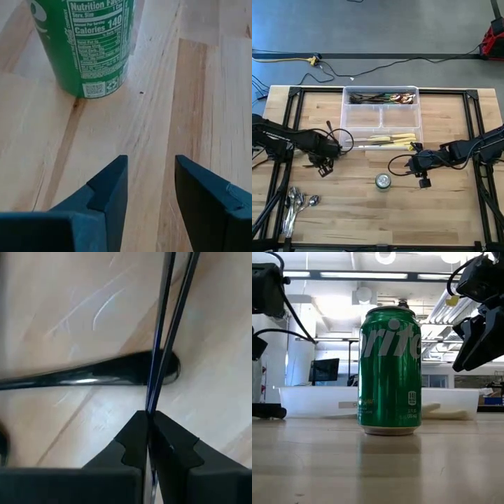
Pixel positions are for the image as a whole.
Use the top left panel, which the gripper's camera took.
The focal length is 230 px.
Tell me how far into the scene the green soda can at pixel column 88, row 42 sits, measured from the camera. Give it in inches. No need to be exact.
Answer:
5 inches
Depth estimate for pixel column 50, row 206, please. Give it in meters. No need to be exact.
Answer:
0.17 meters
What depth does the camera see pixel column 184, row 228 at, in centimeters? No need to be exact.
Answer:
17 centimeters
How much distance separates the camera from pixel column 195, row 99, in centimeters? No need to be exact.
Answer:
21 centimeters
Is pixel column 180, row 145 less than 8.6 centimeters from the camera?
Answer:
no
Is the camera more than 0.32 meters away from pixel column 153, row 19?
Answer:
no
